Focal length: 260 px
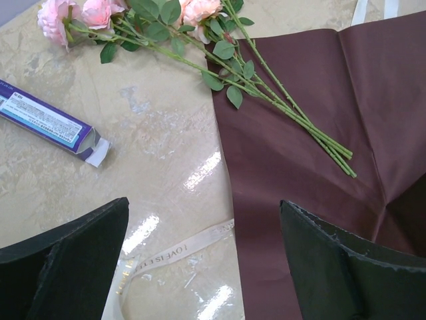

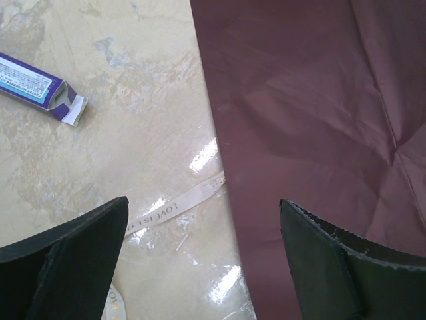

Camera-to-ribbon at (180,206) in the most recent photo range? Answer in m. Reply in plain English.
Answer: The depth of the ribbon at (180,206) in the most recent photo is 0.366 meters.
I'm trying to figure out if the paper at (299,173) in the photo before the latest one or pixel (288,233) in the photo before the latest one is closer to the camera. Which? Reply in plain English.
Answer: Between the paper at (299,173) in the photo before the latest one and pixel (288,233) in the photo before the latest one, the one that comes first in depth is pixel (288,233) in the photo before the latest one.
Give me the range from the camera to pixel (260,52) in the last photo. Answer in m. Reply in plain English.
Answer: From where the picture was taken, pixel (260,52) in the last photo is about 0.413 meters away.
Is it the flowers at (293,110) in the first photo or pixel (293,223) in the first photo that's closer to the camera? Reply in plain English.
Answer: Comparing the flowers at (293,110) in the first photo with pixel (293,223) in the first photo, the nearer to the camera is pixel (293,223) in the first photo.
